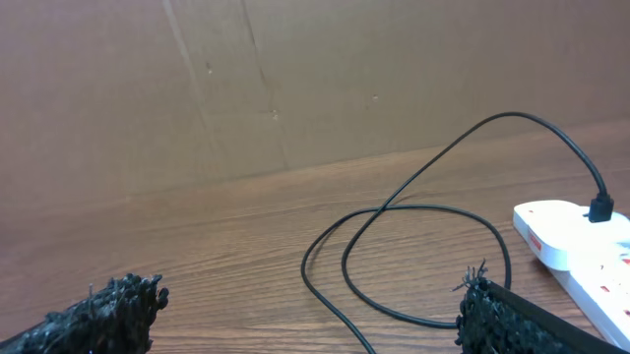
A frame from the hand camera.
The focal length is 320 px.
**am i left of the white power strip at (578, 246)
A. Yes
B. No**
A

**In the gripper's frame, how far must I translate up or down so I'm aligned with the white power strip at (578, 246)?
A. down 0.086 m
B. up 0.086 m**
A

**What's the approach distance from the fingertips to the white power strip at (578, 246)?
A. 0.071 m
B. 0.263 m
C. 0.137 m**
C

